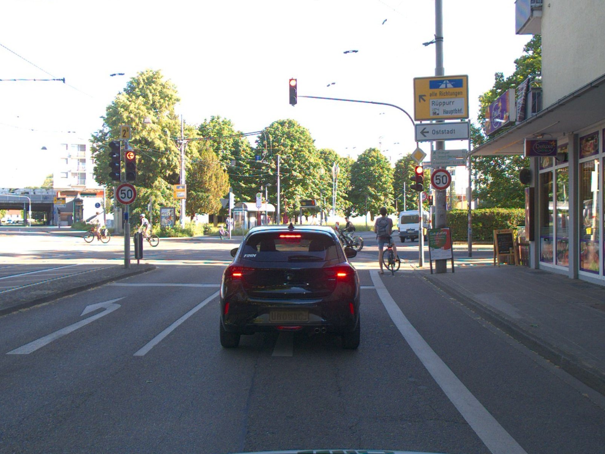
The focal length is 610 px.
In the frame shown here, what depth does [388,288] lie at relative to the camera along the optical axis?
547 inches

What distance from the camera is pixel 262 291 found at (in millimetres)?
6919

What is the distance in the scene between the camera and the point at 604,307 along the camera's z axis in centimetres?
935

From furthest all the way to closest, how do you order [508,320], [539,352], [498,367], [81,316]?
[81,316]
[508,320]
[539,352]
[498,367]

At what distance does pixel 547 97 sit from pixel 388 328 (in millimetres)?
9398

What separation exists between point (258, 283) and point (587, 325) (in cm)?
441

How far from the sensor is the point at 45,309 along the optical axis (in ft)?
34.3

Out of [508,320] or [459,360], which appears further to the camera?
[508,320]

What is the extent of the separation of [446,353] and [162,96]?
192 ft

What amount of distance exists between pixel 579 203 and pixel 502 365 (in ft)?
27.3

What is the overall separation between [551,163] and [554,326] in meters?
8.84

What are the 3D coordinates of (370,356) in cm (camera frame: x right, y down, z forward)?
(78, 142, 700)

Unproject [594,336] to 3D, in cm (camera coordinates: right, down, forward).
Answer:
(353, 126, 731)

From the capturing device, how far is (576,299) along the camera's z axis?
10.2 m

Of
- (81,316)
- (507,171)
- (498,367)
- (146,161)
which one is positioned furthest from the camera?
(146,161)

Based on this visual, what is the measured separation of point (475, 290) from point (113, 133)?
2018 inches

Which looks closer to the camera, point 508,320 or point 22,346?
point 22,346

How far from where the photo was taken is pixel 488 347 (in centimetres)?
745

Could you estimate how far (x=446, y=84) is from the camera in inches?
685

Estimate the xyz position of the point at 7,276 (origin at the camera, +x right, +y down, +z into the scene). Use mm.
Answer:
(-7955, 1274, 16623)

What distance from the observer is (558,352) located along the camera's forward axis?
22.4 ft

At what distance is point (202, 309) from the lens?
34.5 feet

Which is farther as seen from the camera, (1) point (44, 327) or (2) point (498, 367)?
(1) point (44, 327)
